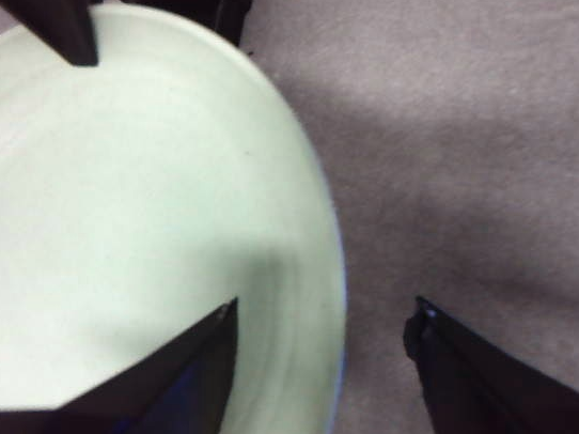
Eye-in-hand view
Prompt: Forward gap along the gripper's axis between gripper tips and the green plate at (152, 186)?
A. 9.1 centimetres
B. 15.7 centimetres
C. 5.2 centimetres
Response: C

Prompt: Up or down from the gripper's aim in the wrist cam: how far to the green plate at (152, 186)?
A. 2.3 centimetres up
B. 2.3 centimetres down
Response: A

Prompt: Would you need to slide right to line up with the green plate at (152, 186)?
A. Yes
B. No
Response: B

